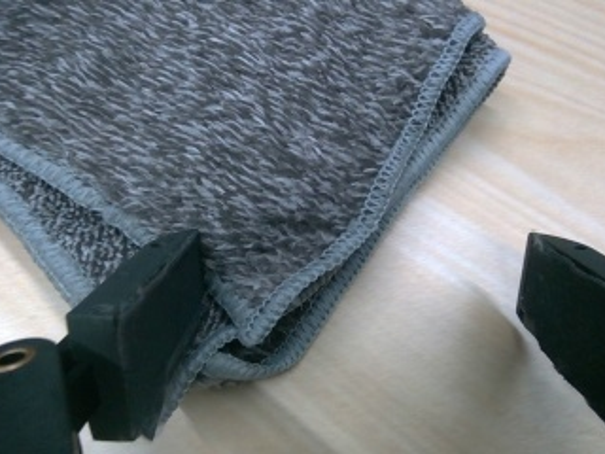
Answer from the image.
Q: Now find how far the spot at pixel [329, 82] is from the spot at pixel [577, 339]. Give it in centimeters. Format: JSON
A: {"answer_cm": 7.9}
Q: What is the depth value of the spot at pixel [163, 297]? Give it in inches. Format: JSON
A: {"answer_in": 2.8}
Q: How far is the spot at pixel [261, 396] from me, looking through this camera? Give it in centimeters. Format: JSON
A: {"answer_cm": 9.1}
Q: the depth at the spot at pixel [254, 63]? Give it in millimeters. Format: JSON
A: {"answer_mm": 110}
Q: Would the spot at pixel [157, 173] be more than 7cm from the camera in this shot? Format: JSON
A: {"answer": true}
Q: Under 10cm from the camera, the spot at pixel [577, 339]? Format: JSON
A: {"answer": true}
